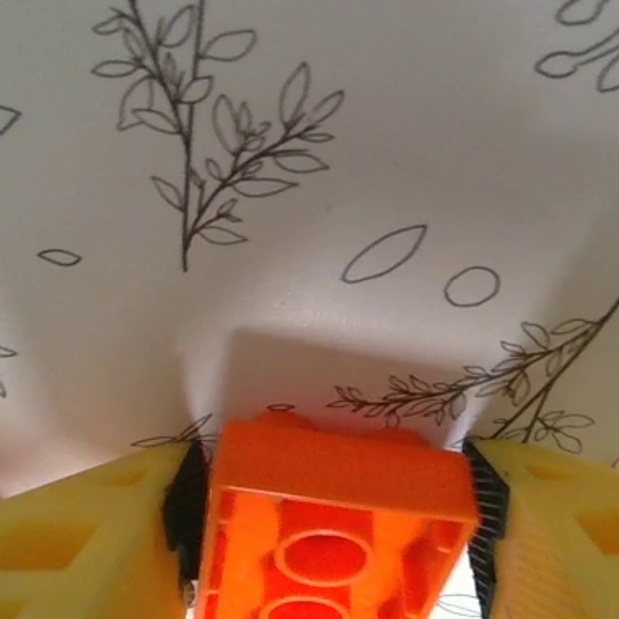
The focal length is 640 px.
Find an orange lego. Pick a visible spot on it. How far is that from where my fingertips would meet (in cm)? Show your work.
Where the fingertips would meet: at (335, 469), depth ≈ 9.3 cm
Orange lego: at (328, 525), depth ≈ 7.9 cm
Forward = object depth - fingertip depth = 7.9 - 9.3 = -1.4 cm
Right of the fingertips ≈ -0.1 cm
Down from the fingertips ≈ 0.1 cm
Distance = √(forward² + right² + down²) = √((-1.4)² + (-0.1)² + 0.1²) = 1.4 cm
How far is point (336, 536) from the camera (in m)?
0.084
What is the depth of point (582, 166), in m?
0.065
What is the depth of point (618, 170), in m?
0.065
